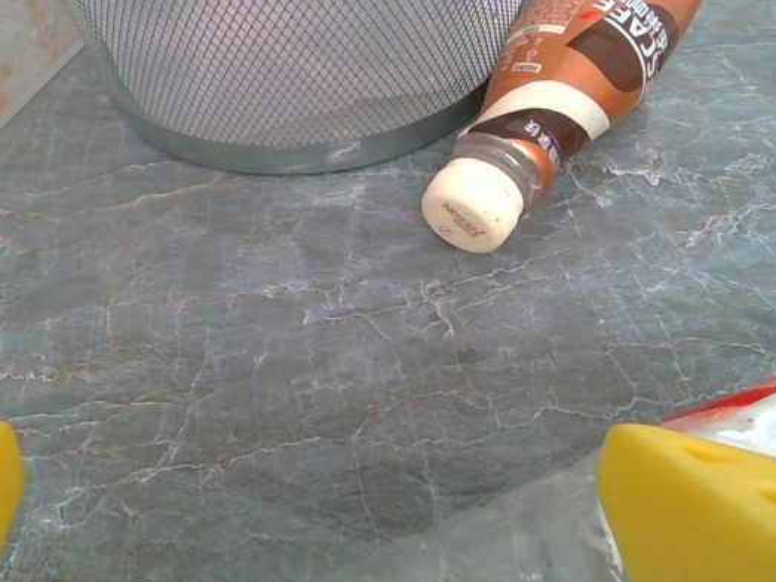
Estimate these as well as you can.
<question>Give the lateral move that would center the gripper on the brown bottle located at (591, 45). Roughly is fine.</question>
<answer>4 inches right</answer>
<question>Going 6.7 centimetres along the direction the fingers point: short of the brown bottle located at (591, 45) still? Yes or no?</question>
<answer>Yes</answer>
